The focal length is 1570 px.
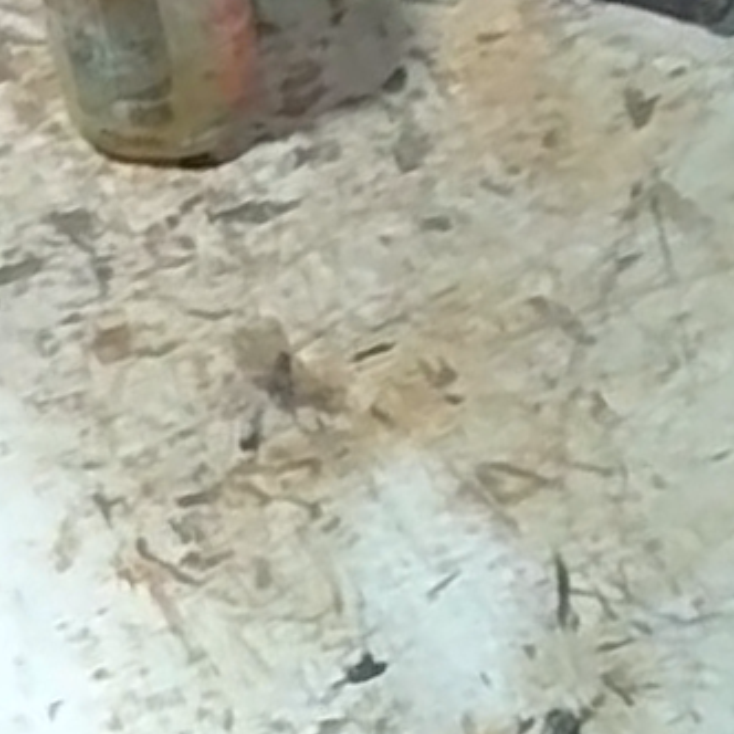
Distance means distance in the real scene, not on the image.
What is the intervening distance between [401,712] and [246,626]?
0.05 meters

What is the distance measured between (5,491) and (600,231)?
222 millimetres

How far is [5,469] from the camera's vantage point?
1.628ft

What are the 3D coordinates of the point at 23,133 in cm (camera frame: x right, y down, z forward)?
(-12.9, -8.8, 57.8)

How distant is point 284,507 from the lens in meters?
0.49

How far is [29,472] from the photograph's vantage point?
0.49m

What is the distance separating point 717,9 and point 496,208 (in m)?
0.13

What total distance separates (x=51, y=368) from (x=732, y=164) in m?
0.25

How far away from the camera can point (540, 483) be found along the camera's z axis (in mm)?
495

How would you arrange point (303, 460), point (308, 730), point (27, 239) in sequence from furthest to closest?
1. point (27, 239)
2. point (303, 460)
3. point (308, 730)

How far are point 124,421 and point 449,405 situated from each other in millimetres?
105

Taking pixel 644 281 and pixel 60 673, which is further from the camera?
pixel 644 281

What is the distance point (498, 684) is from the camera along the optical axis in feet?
1.50

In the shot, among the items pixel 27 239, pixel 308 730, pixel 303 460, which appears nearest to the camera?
pixel 308 730

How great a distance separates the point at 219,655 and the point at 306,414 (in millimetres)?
86

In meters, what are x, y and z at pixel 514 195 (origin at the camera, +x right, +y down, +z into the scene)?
(0.052, -0.061, 0.560)

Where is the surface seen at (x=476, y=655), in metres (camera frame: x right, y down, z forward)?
(0.031, 0.083, 0.461)

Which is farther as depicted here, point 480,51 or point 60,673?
point 480,51

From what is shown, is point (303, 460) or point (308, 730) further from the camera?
point (303, 460)

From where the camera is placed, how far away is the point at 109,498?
0.49 metres

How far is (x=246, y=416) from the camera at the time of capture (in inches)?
19.96

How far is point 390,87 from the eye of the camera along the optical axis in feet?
1.93

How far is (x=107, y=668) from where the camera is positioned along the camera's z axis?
1.502ft
